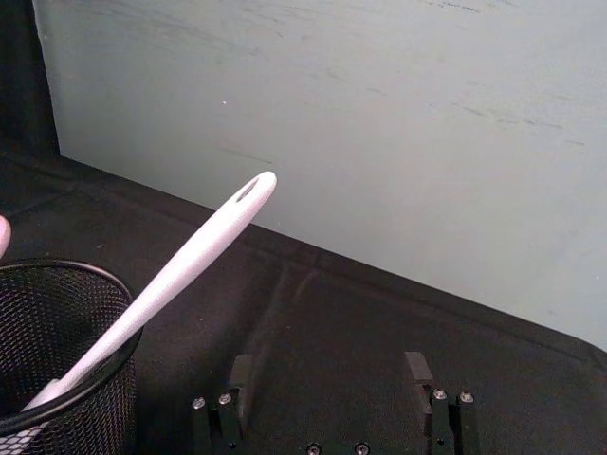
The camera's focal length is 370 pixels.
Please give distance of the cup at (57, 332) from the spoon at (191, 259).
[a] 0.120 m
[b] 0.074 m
a
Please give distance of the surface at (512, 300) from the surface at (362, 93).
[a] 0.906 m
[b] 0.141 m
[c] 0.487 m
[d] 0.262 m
c
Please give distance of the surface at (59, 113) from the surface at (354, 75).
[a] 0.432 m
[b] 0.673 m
b
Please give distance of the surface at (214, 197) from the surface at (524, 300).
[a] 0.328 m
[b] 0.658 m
b
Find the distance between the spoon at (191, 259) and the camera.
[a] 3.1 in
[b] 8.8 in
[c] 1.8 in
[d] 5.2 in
d
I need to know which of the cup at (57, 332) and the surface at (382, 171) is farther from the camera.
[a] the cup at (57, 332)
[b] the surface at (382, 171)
b
